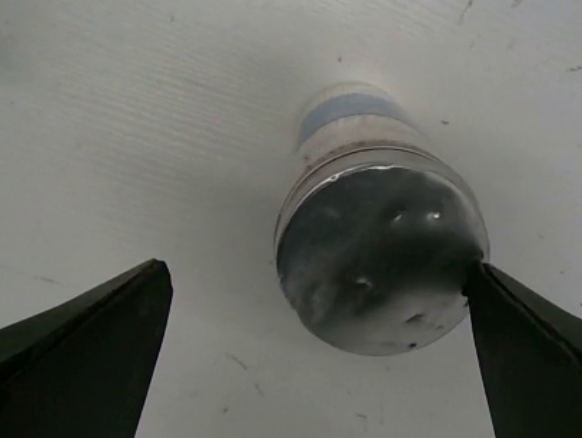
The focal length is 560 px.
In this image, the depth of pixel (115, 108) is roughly 28.7 cm.
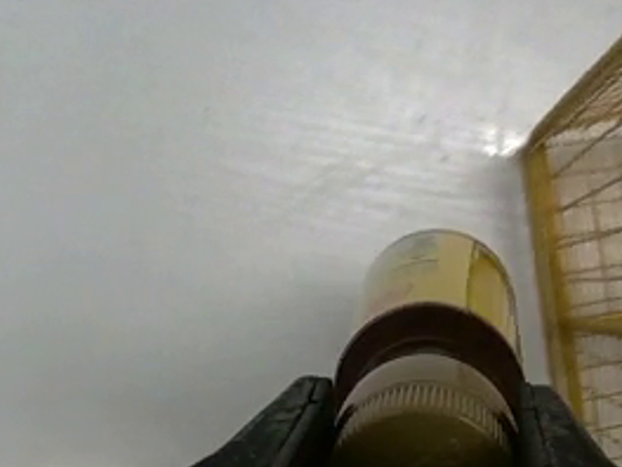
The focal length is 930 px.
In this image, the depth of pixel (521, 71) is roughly 40.7 cm.
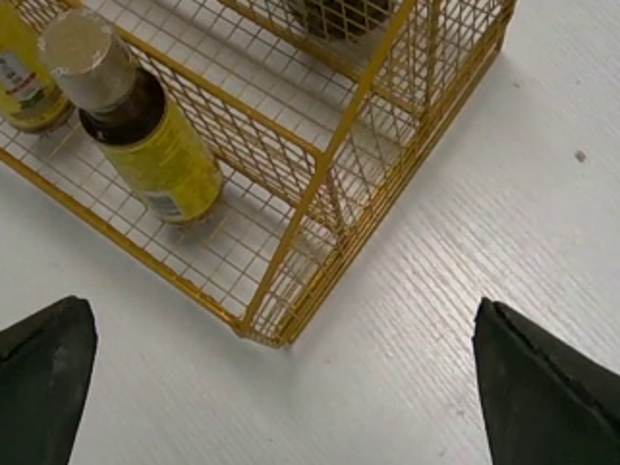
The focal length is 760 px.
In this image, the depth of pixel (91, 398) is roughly 42.9 cm.
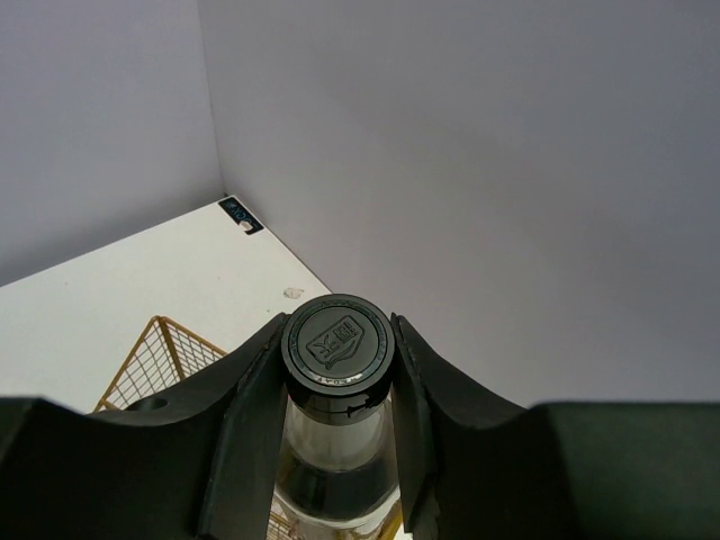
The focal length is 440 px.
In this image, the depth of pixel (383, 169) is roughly 50.5 cm.
